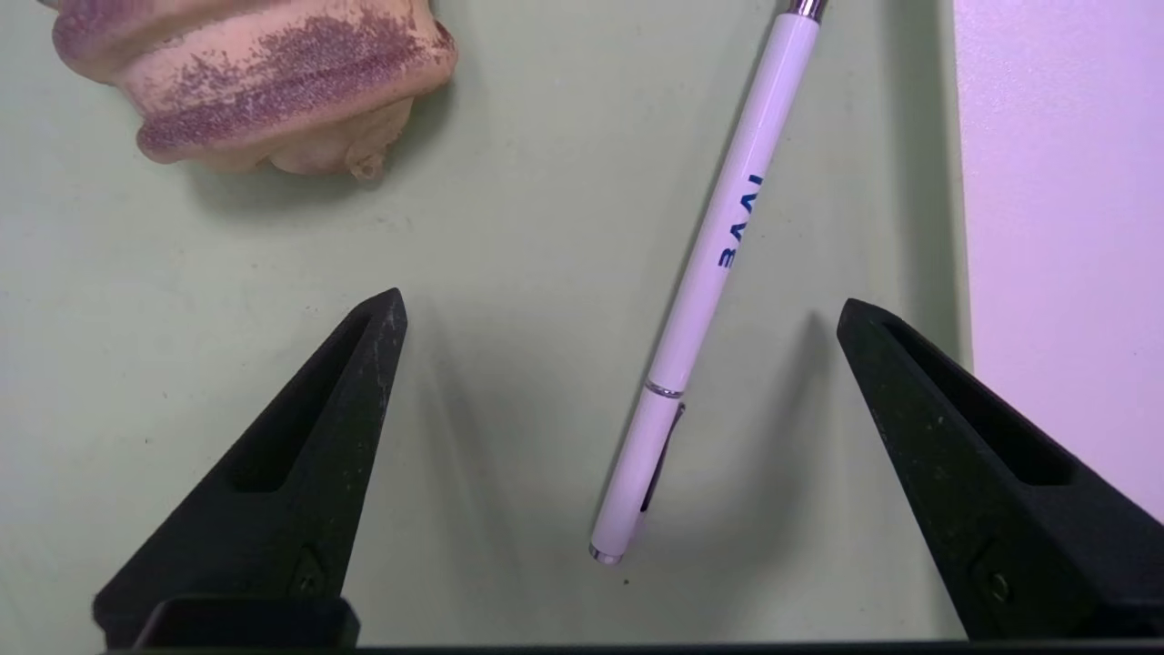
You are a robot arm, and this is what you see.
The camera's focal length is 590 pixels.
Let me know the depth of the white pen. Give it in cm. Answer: The white pen is at a depth of 11.6 cm.
